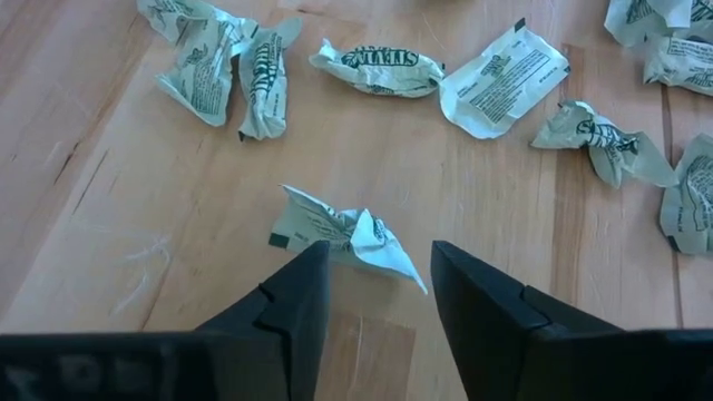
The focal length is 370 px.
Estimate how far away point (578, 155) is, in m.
0.144
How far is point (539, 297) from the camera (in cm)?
7.3
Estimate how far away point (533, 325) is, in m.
0.062
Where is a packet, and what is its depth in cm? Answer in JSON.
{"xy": [498, 85], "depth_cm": 14.9}
